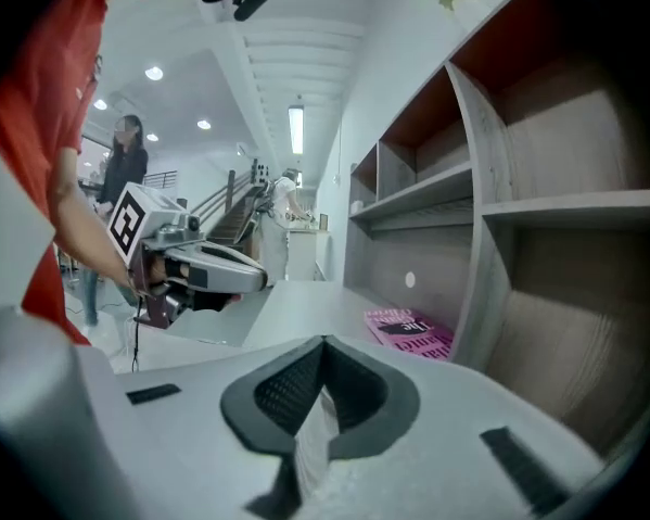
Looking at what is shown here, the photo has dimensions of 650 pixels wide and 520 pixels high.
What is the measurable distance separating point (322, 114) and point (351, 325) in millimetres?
2960

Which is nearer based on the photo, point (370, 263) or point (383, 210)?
point (383, 210)

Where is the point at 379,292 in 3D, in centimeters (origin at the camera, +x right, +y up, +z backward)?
(24.3, -14.7, -70.4)

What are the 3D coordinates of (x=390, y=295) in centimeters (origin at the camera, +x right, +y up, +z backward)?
(25.7, -14.3, -61.2)

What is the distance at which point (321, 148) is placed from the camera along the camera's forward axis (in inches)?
115.54

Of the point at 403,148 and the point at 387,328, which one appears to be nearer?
the point at 387,328

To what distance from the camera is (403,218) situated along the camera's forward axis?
50.9cm

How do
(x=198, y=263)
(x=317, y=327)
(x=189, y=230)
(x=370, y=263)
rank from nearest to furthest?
1. (x=198, y=263)
2. (x=189, y=230)
3. (x=317, y=327)
4. (x=370, y=263)

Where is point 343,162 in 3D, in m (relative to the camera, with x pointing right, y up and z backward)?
(0.198, 1.045, -1.573)

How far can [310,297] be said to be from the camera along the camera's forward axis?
62.0 cm

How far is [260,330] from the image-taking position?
372mm

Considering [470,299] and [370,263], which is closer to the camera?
[470,299]

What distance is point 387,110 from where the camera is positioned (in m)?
0.592

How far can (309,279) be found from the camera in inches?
70.63

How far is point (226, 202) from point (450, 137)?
4653mm

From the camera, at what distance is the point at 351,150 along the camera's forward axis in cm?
129.1

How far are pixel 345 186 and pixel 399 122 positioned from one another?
1202 millimetres

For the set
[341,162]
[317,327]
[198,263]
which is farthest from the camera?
[341,162]

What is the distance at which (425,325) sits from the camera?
0.360 metres

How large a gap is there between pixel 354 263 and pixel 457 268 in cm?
50.5

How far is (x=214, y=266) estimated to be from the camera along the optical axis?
0.135m

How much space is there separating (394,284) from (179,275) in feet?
2.029

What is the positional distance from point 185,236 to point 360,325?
0.435 meters
